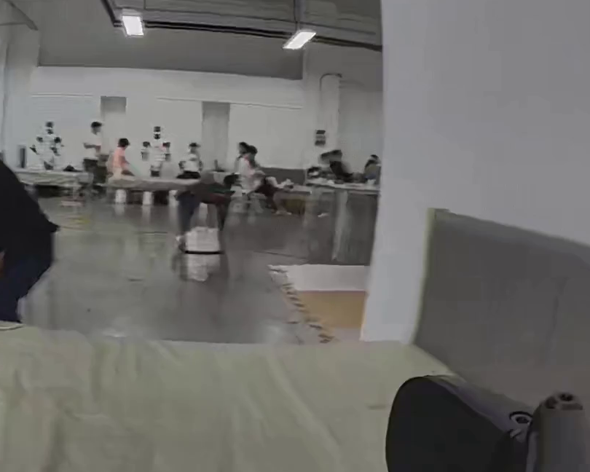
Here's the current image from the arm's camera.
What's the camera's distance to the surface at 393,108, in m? about 1.526 m
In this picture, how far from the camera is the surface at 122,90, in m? about 7.569 m
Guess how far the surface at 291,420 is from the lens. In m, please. about 0.759 m
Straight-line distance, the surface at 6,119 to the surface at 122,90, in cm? about 257.8 cm
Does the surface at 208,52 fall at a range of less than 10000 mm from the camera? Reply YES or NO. YES
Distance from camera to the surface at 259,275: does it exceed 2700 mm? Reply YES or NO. YES
